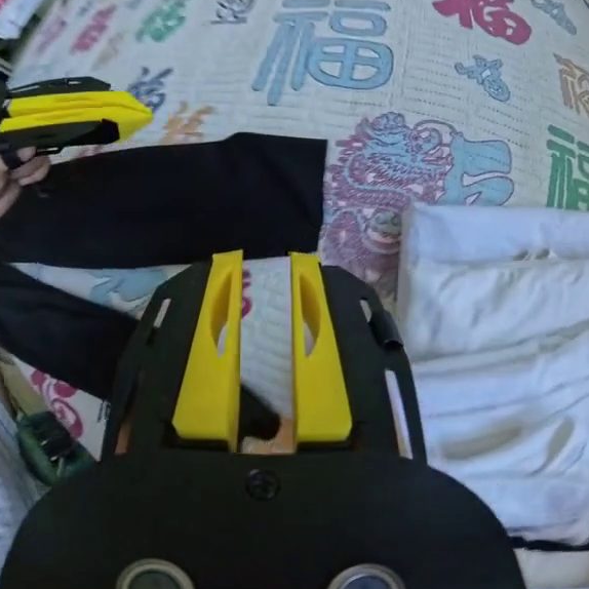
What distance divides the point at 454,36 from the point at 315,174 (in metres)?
0.203

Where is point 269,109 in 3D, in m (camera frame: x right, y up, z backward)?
(-0.020, 0.164, -0.224)

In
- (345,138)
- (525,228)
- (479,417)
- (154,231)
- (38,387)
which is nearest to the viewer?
(479,417)

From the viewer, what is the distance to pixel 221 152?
0.233 m

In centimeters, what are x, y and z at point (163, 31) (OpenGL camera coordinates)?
(-16.5, 33.8, -25.0)

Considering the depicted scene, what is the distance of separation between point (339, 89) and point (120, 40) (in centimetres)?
36.6

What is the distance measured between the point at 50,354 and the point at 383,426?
431 millimetres

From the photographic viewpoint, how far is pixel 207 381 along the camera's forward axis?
7.1cm

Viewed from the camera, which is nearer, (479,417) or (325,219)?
(479,417)

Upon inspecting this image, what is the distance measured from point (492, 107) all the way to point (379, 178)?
12.7cm

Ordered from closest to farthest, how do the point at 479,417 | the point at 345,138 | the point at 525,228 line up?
the point at 479,417
the point at 525,228
the point at 345,138

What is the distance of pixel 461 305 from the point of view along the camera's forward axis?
0.465ft

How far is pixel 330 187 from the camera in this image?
0.709ft

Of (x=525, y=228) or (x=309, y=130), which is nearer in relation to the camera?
(x=525, y=228)

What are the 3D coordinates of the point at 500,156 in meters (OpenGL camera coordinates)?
(0.170, 0.105, -0.184)

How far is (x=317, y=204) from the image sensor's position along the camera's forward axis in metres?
0.215

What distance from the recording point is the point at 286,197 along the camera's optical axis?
219mm

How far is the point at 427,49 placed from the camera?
0.617 ft

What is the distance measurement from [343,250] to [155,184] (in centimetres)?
18.9

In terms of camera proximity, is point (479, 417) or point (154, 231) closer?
point (479, 417)

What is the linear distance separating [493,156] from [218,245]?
0.243 meters

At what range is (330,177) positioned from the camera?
0.708 ft

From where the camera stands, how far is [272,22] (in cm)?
21.7
